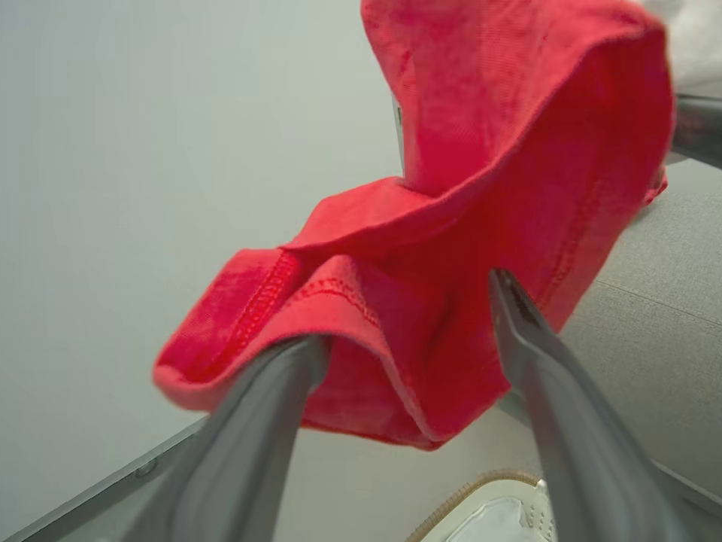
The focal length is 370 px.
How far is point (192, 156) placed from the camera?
1.955ft

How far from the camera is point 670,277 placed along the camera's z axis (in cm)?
39.0

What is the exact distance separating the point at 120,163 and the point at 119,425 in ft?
1.44

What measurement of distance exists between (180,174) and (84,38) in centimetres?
19.4

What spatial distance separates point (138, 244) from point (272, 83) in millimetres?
332

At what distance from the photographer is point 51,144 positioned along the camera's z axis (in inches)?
19.63

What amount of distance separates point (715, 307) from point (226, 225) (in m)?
0.70

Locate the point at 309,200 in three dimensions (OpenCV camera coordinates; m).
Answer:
(-0.096, -0.135, 0.726)

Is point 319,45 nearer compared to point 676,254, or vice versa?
point 676,254

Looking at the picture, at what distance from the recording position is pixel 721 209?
0.44 metres

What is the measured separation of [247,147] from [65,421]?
0.53m

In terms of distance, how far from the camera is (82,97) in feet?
1.64

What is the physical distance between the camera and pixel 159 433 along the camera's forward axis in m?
0.70

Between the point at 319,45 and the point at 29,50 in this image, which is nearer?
the point at 29,50

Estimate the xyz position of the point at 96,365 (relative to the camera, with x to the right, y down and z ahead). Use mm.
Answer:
(-418, 150, 609)

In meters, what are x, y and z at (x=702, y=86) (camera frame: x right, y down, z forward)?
(0.130, -0.071, 0.122)

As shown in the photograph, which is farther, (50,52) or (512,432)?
(512,432)

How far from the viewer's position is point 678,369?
364 millimetres

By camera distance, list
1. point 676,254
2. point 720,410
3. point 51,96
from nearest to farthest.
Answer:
point 720,410, point 676,254, point 51,96

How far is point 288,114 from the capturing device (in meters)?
0.66

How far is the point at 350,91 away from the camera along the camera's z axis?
2.311 ft

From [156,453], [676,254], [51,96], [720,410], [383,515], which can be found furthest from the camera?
[156,453]

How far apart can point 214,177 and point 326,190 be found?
0.674ft
